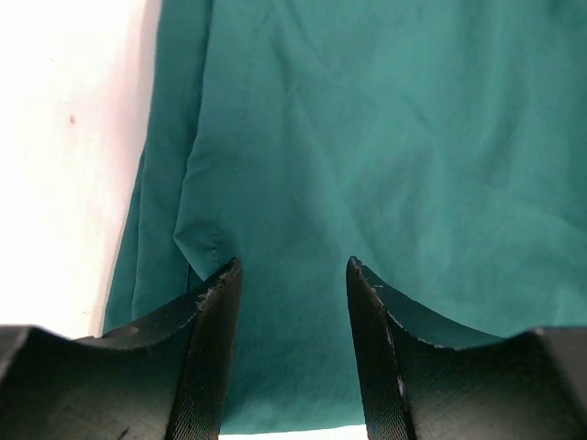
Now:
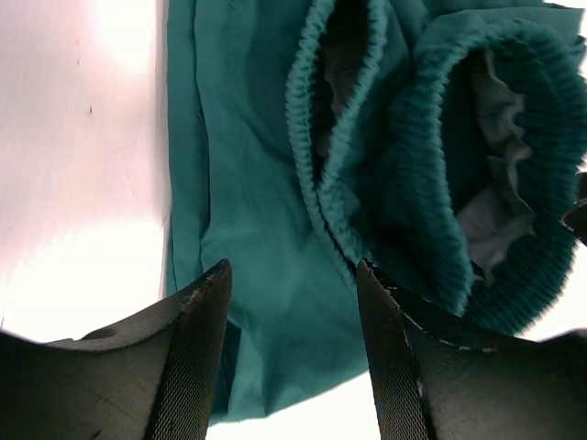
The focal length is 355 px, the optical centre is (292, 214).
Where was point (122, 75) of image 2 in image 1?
[111, 74]
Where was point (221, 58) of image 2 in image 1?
[238, 44]
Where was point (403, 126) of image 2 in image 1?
moved
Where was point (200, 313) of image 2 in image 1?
on the gripper
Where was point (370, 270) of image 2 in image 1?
on the gripper
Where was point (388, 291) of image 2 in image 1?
on the gripper
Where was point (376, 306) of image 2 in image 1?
on the gripper
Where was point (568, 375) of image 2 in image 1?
on the gripper
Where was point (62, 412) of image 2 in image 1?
on the gripper
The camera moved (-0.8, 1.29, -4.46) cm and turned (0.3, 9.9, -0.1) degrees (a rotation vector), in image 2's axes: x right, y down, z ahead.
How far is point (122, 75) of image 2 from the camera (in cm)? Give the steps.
In image 1: (111, 74)
Lens distortion: small
Corrected for the turn = (111, 74) rotated by (-0.3, -9.9, 0.1) degrees = (26, 60)
Parallax in x = 26 − 122 = -96 px
Pixels from centre = 26 − 292 = -266 px
Depth = (focal length × move right − pixels from centre × move ahead) ÷ parallax = (355 × (-0.8) − (-266) × (-4.46)) ÷ (-96) = (-284 − 1186.36) ÷ (-96) = -1470.36 ÷ (-96) = 15.3 cm
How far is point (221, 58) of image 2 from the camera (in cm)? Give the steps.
In image 1: (238, 44)
Lens distortion: small
Corrected for the turn = (238, 44) rotated by (-0.3, -9.9, 0.1) degrees = (173, 39)
Parallax in x = 173 − 221 = -48 px
Pixels from centre = 173 − 292 = -119 px
Depth = (focal length × move right − pixels from centre × move ahead) ÷ parallax = (355 × (-0.8) − (-119) × (-4.46)) ÷ (-48) = (-284 − 530.74) ÷ (-48) = -814.74 ÷ (-48) = 17.0 cm
